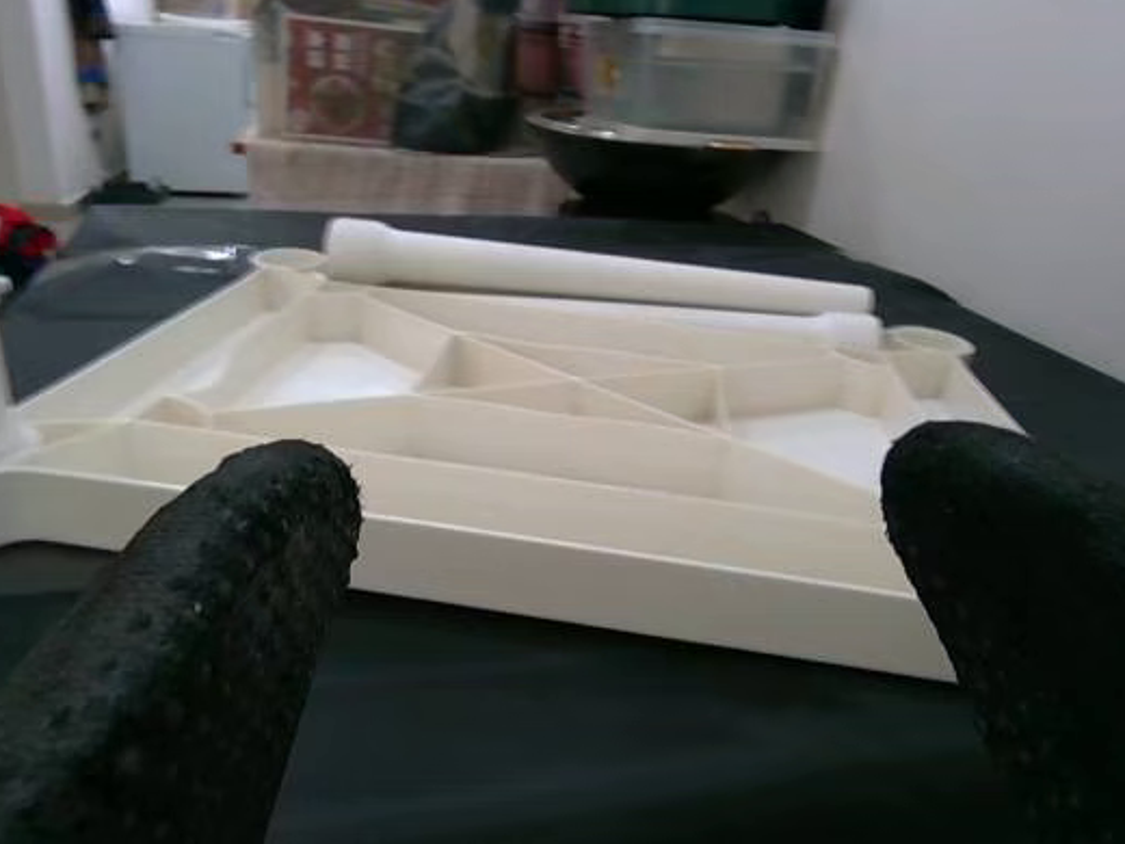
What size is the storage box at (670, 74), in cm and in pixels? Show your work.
Actual span ~ 30.7 cm
Edge pixels: (585, 67), (820, 87)
Span in the image = sqrt((820 - 585)**2 + (87 - 67)**2) = 236 px
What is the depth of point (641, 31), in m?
1.006
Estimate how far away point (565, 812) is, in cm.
25.4
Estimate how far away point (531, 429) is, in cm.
43.1
